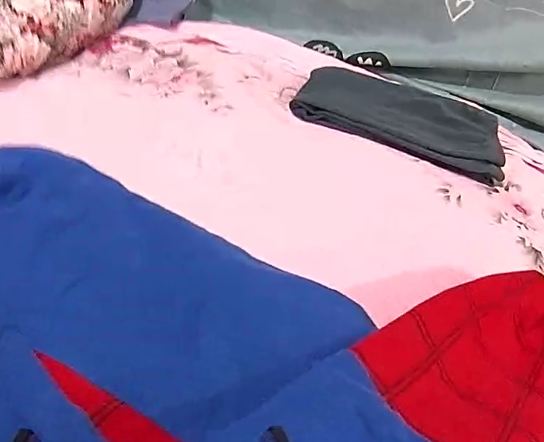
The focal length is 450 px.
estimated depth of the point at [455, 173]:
48.9 cm
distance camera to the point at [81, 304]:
20.6 cm
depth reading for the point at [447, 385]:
20.0 cm
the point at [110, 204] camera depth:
26.1 cm
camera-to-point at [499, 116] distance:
62.9 cm
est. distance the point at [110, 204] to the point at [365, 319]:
16.2 cm
